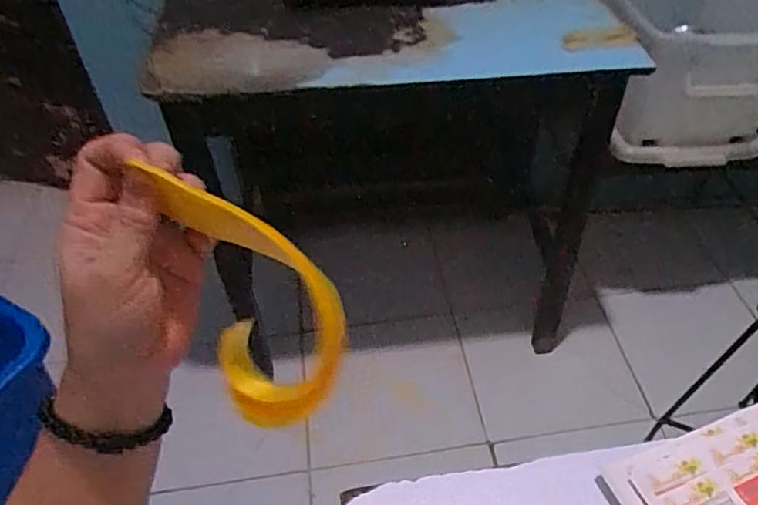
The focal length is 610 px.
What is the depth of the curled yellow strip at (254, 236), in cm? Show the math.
Opposite edges: (148, 162), (268, 427)
Physical span ≈ 16.3 cm
Apparent span = √((268 - 148)² + (427 - 162)²) = 291 px
Depth = focal length × physical span / apparent span = 610 × 16.3 / 291 = 34.2 cm
